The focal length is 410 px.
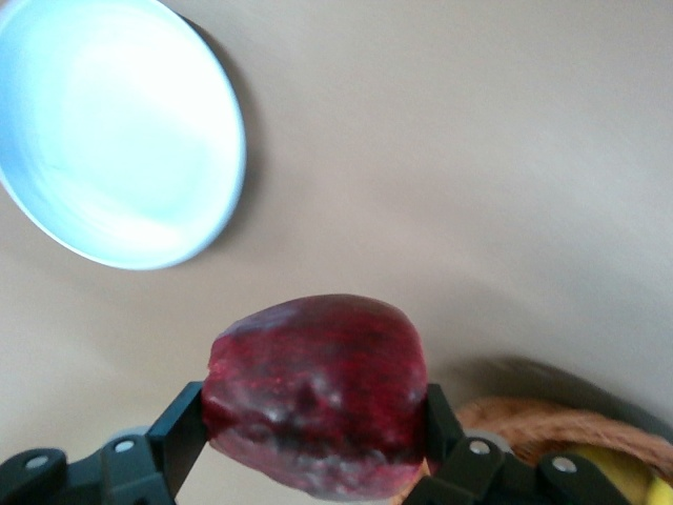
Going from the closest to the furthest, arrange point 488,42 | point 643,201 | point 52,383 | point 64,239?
point 488,42, point 643,201, point 64,239, point 52,383

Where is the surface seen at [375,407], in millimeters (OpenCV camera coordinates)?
(11, 46, 126)

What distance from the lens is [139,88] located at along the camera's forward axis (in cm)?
29.9

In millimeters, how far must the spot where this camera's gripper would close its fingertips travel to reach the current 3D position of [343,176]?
189

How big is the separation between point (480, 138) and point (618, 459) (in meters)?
0.259

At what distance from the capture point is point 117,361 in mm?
390

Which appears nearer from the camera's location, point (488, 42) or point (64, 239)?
point (488, 42)

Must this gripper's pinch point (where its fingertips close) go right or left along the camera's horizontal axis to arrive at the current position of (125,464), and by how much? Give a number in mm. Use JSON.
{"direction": "left", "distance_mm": 44}

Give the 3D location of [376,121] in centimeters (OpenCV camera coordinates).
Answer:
(2.7, -9.7, 29.2)

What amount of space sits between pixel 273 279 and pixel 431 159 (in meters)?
0.158

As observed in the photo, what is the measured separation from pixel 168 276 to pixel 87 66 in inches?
6.71

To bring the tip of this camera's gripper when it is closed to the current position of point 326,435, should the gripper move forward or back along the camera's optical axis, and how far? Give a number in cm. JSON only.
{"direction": "back", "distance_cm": 4.2}

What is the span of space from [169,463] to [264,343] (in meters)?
0.045

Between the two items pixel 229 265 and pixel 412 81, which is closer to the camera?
pixel 412 81

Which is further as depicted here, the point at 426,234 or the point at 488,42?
the point at 426,234

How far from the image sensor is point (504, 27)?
264 mm

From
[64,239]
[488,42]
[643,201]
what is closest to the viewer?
[488,42]

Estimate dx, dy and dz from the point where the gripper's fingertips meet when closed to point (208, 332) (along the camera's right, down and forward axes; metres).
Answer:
(-0.108, 0.006, 0.204)

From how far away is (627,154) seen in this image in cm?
28.1

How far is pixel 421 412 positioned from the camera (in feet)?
0.441

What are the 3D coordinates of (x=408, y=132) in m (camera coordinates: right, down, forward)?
(0.049, -0.090, 0.292)

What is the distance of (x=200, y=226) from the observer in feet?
1.030

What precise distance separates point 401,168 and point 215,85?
144 mm

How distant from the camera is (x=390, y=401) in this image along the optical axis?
0.128 meters

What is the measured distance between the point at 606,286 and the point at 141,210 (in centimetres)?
37.2

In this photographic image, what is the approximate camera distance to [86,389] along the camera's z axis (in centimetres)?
40.7

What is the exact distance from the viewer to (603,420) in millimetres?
280
